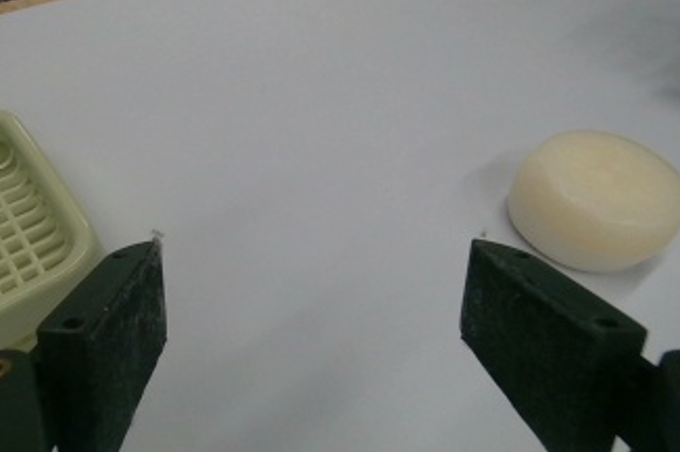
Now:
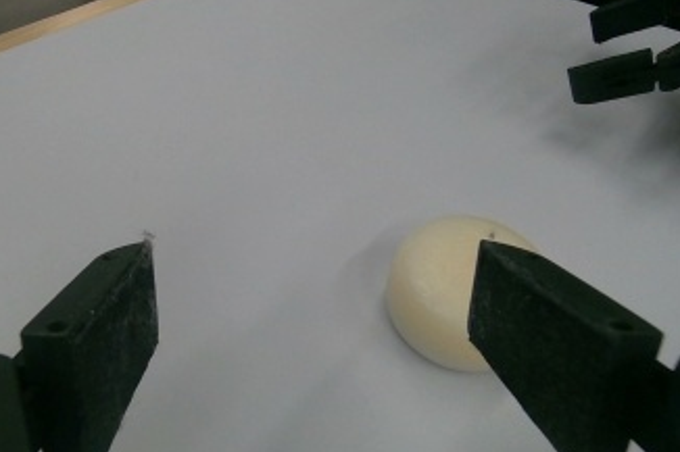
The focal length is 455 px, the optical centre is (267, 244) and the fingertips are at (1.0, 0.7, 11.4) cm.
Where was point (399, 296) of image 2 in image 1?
[529, 194]
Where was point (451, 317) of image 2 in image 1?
[590, 207]
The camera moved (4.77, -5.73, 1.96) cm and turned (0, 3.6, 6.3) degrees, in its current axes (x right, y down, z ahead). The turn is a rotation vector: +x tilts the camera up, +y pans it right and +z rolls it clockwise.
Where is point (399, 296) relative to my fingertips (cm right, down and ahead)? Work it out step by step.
In image 1: (529, 194)
Lens distortion: small
With the camera's turn undone = (529, 194) rotated by (0, -3.6, -6.3) degrees = (486, 170)
Shift in y = 170 − 296 = -126 px
Pixels from centre = 170 − 244 = -74 px
Depth = (focal length × move down − pixels from centre × move ahead) ÷ shift = (455 × (-5.73) − (-74) × 1.96) ÷ (-126) = (-2607.15 − (-145.04)) ÷ (-126) = -2462.11 ÷ (-126) = 19.5 cm
Right of the camera = (x − centre x) × depth ÷ focal length = (399 − 267) × 19.5 ÷ 455 = 5.7 cm
Down from the camera = (y − centre y) × depth ÷ focal length = (296 − 244) × 19.5 ÷ 455 = 2.2 cm
Offset = (right, down, depth) − fingertips = (5.7, 2.2, 19.5) − (1.0, 0.7, 11.4) = (4.7, 1.5, 8.1) cm
Would closing now pinch that exact spot? no
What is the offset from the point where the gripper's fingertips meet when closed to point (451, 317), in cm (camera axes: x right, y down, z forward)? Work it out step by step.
In image 1: (590, 207)
Lens distortion: small
With the camera's turn undone = (590, 207) rotated by (0, -3.6, -6.3) degrees = (543, 176)
Shift in y = 176 − 317 = -141 px
Pixels from centre = 176 − 244 = -68 px
Depth = (focal length × move down − pixels from centre × move ahead) ÷ shift = (455 × (-5.73) − (-68) × 1.96) ÷ (-141) = (-2607.15 − (-133.28)) ÷ (-141) = -2473.87 ÷ (-141) = 17.5 cm
Right of the camera = (x − centre x) × depth ÷ focal length = (451 − 267) × 17.5 ÷ 455 = 7.1 cm
Down from the camera = (y − centre y) × depth ÷ focal length = (317 − 244) × 17.5 ÷ 455 = 2.8 cm
Offset = (right, down, depth) − fingertips = (7.1, 2.8, 17.5) − (1.0, 0.7, 11.4) = (6.1, 2.1, 6.1) cm
Would closing now pinch that exact spot? no
